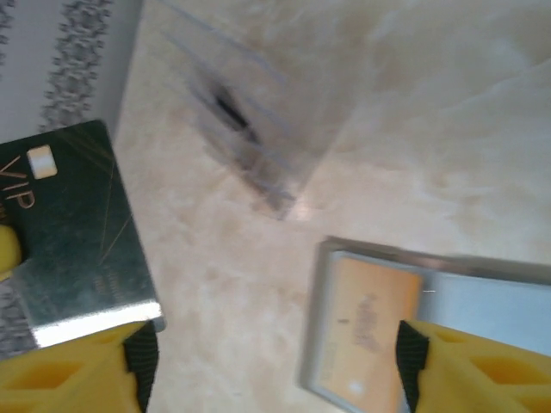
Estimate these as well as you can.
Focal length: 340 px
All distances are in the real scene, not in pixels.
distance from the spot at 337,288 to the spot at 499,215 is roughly 10.7 cm
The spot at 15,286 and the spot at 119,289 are 4.1 cm apart.
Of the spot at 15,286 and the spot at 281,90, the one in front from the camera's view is the spot at 15,286.
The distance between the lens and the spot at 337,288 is 23.2 cm.
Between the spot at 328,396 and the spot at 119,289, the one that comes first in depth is the spot at 119,289.
